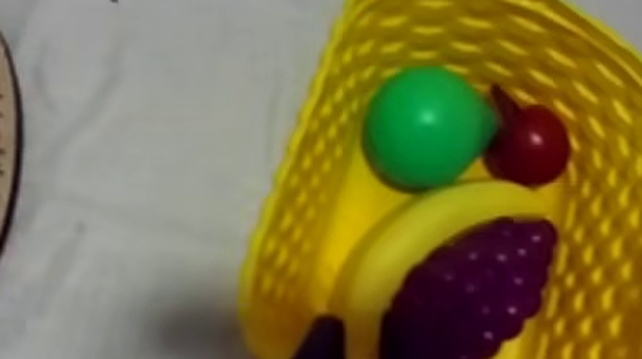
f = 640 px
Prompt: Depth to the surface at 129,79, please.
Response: 36.9 cm

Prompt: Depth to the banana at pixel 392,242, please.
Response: 31.8 cm

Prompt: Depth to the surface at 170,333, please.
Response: 32.6 cm

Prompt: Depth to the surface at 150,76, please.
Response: 37.1 cm

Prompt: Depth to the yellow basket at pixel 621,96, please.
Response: 31.0 cm

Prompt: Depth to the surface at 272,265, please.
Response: 25.9 cm

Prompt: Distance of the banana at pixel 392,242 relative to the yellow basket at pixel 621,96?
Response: 14.4 cm

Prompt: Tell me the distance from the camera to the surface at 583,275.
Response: 31.9 cm

